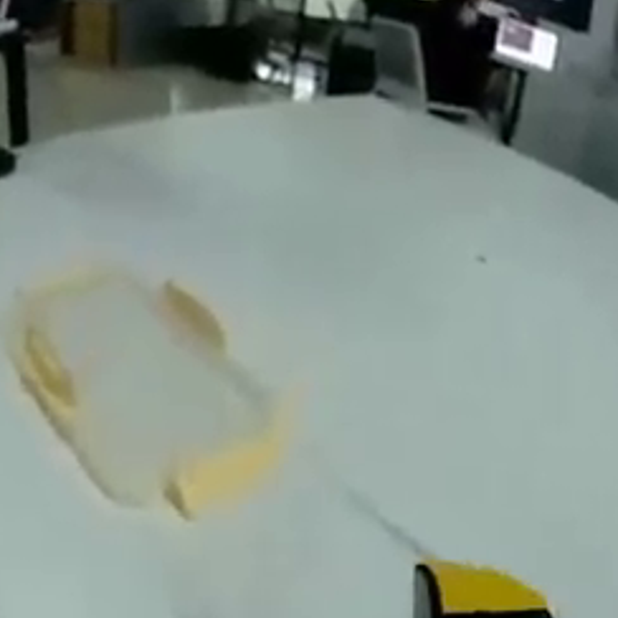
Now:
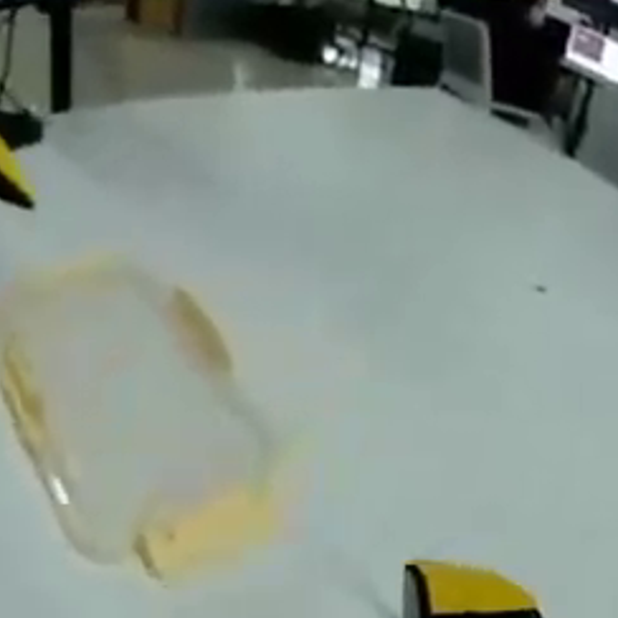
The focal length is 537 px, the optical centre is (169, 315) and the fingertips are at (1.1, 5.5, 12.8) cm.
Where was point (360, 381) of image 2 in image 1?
[337, 347]
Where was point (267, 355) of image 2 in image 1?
[254, 331]
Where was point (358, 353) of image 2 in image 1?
[332, 325]
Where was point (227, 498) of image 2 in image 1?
[235, 449]
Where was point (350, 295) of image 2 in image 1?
[318, 278]
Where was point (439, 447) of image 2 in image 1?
[416, 398]
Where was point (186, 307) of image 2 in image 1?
[176, 296]
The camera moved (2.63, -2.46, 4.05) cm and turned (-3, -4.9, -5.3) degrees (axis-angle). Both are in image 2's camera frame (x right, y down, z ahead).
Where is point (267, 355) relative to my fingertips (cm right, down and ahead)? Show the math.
Same point in image 1: (254, 331)
Lens distortion: small
Without the rotation = (254, 331) rotated by (3, 4.9, 5.3) degrees = (301, 313)
Shift in y = 313 − 355 = -42 px
Pixels from centre = 313 − 315 = -2 px
Depth = (focal length × move down − pixels from centre × move ahead) / shift = (537 × (-2.46) − (-2) × 4.05) / (-42) = (-1321.02 − (-8.1)) / (-42) = -1312.92 / (-42) = 31.3 cm
Right of the camera = (x − centre x) × depth / focal length = (267 − 169) × 31.3 / 537 = 5.7 cm
Down from the camera = (y − centre y) × depth / focal length = (355 − 315) × 31.3 / 537 = 2.3 cm
From the fingertips = (right, down, depth) − fingertips = (5.7, 2.3, 31.3) − (1.1, 5.5, 12.8) = (4.6, -3.2, 18.5) cm
Between the fingers? no
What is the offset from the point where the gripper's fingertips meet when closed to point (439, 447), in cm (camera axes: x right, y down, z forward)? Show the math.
Same point in image 1: (416, 398)
Lens distortion: too large to triangulate
Estimated depth ≈ 25.9 cm
Right of the camera ≈ 14.7 cm
Down from the camera ≈ 7.1 cm
From the fingertips = (right, down, depth) − fingertips = (14.7, 7.1, 25.9) − (1.1, 5.5, 12.8) = (13.6, 1.6, 13.1) cm
Between the fingers? no
